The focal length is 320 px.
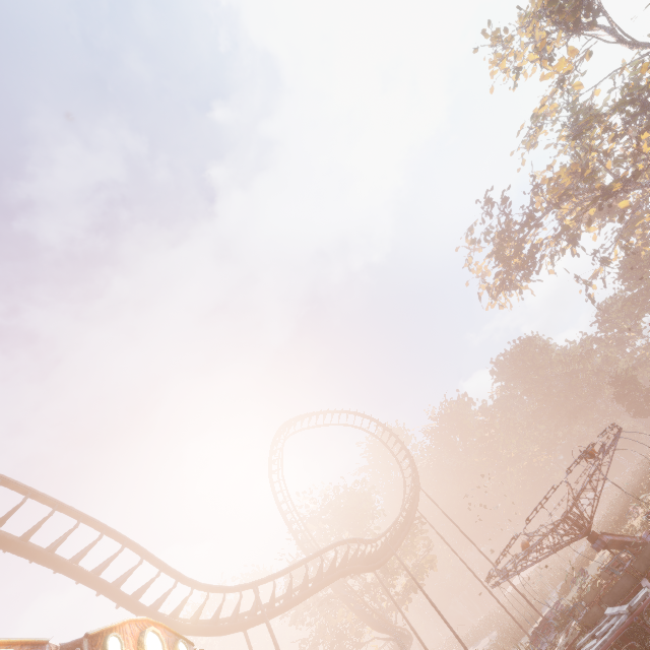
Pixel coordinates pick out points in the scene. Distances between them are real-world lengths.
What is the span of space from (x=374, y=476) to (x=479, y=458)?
24.5 meters

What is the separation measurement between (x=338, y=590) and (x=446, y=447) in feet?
176

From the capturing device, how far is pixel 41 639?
8.76 feet

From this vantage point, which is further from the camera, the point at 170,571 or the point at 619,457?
the point at 619,457

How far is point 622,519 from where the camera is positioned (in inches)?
1083

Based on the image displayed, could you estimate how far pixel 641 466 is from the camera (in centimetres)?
4512

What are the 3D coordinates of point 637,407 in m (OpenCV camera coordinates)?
(43.90, 11.64, 45.69)

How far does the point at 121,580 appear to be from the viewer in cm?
1184

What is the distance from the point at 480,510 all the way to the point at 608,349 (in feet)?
134

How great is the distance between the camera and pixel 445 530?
234 ft

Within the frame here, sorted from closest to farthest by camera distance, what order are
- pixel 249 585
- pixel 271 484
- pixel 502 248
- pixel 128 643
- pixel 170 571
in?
1. pixel 128 643
2. pixel 170 571
3. pixel 249 585
4. pixel 271 484
5. pixel 502 248

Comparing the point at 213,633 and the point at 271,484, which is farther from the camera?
the point at 271,484

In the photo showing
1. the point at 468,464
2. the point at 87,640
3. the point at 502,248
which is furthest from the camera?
the point at 468,464

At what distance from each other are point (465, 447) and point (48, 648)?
283 feet

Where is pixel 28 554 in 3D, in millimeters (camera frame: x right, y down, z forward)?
(-9423, 7289, 10344)

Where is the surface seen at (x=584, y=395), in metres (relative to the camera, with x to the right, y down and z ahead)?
(45.39, 12.35, 56.84)

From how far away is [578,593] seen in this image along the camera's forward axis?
2300cm

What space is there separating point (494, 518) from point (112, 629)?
7449cm

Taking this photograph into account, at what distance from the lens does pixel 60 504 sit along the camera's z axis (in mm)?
11000

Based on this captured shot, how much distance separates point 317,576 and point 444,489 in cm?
6563

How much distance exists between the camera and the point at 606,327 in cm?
6391

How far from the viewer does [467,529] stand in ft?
208

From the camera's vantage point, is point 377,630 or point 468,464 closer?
point 377,630
